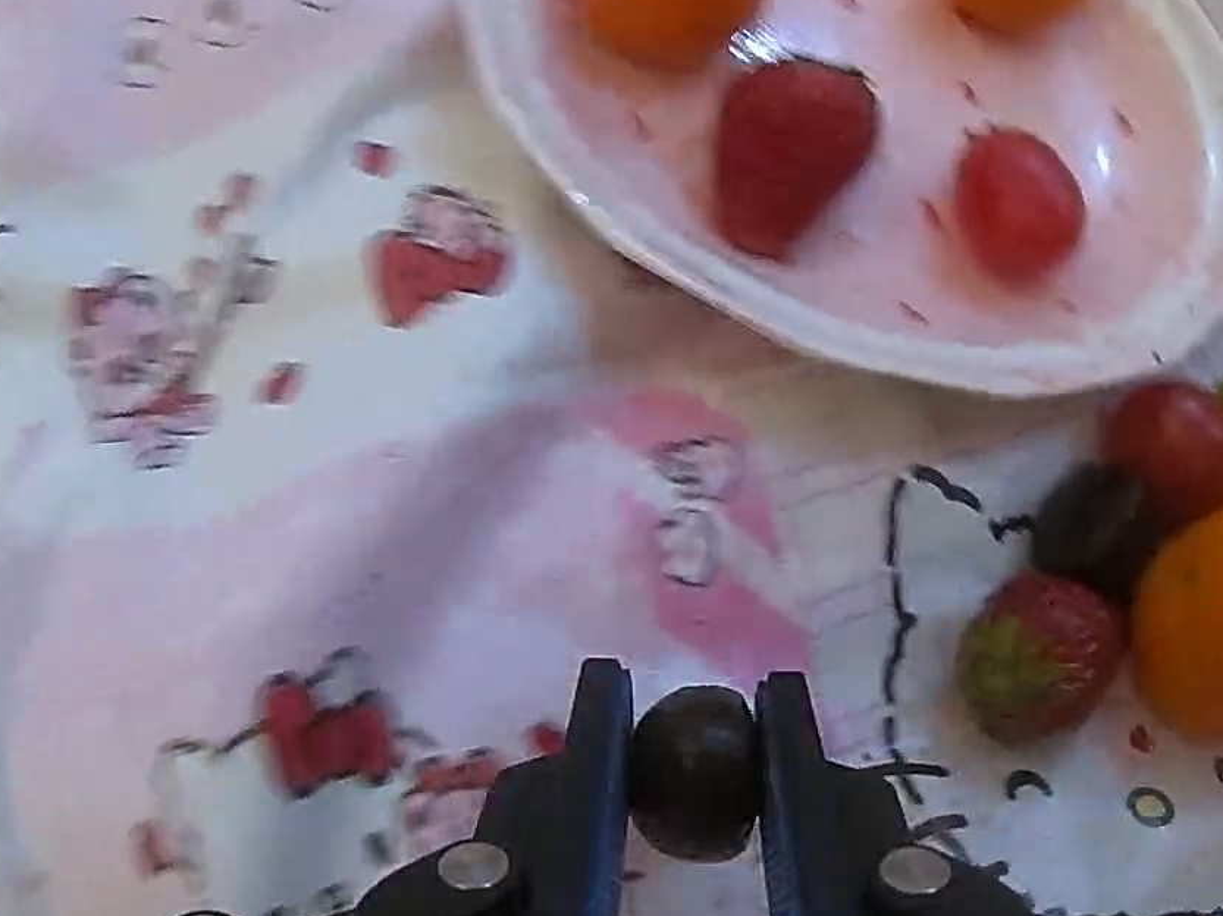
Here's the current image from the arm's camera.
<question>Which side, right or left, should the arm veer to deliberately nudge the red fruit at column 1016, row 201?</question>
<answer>right</answer>
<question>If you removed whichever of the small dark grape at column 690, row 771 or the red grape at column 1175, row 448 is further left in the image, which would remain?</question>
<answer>the red grape</answer>
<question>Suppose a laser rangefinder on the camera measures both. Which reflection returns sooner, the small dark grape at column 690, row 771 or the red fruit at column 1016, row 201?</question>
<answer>the small dark grape</answer>
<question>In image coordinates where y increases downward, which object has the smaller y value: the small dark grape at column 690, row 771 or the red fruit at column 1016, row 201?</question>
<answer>the red fruit</answer>
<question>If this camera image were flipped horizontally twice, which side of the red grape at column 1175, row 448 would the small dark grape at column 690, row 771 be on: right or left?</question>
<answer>left</answer>
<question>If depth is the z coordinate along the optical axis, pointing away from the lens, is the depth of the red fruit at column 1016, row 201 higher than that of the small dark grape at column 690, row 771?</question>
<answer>yes</answer>
